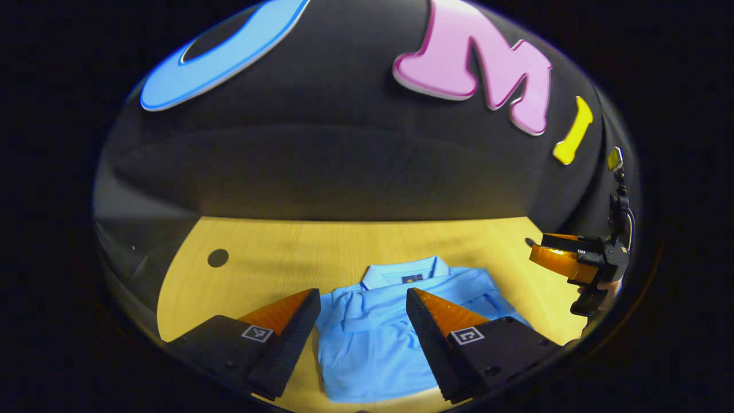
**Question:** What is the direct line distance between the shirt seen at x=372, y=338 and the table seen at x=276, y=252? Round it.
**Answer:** 25 cm

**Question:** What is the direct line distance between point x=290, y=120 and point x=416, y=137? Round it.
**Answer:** 16 cm

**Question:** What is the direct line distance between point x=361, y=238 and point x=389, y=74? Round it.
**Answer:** 33 cm

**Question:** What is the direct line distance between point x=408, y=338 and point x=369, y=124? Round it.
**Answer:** 33 cm

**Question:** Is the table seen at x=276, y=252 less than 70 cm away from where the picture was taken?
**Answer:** Yes

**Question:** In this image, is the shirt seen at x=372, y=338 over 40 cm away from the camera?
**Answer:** No

